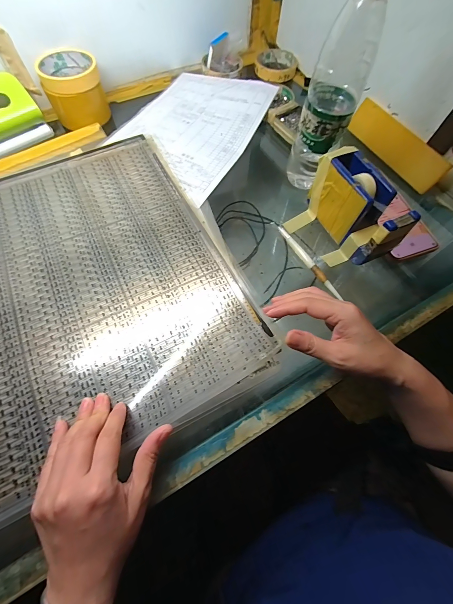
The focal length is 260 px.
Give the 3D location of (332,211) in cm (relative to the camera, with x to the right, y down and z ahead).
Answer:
(14.2, -12.2, 35.6)

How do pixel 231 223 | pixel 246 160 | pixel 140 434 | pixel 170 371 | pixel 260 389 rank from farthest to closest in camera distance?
pixel 246 160 → pixel 231 223 → pixel 260 389 → pixel 170 371 → pixel 140 434

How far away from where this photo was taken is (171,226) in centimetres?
37.3

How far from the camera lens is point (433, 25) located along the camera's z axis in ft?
1.129

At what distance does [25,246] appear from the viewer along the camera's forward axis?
354 millimetres

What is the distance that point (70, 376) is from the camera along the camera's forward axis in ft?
0.935

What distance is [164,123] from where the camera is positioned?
0.478 m

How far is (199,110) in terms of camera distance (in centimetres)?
49.6

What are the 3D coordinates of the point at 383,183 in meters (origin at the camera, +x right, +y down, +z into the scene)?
(0.186, -0.141, 0.314)

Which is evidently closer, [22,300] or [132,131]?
[22,300]

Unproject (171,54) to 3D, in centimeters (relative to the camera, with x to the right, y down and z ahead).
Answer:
(-11.0, -49.3, 52.8)

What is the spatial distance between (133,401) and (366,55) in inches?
17.70

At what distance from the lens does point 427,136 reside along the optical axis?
16.02 inches

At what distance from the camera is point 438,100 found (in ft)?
1.228

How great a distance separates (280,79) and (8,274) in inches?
23.92

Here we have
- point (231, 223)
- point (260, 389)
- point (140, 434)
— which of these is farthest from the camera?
point (231, 223)

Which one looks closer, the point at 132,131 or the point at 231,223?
the point at 132,131

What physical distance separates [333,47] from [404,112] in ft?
0.720

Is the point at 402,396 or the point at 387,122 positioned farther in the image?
the point at 387,122

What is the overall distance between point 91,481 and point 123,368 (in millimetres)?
109

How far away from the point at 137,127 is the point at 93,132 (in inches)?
2.94

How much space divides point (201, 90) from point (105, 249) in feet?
1.308

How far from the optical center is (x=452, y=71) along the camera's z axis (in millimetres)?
346
